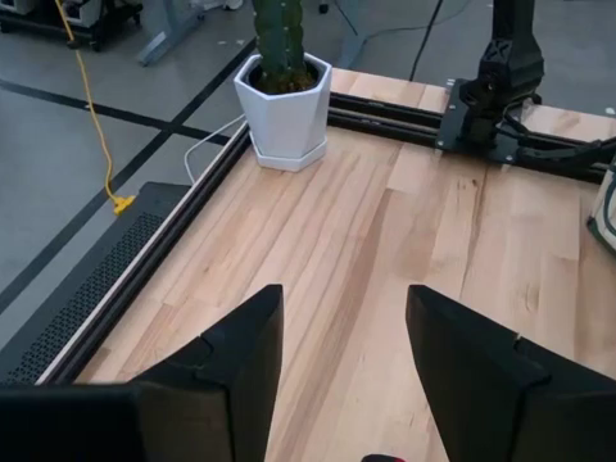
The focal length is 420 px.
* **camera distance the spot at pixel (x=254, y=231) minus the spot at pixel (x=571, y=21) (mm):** -2154
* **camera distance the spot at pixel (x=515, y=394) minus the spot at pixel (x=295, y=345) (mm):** -431
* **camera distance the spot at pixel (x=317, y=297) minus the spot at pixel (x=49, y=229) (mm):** -1225
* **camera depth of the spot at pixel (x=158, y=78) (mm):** 2491
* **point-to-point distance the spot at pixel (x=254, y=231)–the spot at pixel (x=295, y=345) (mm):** 188
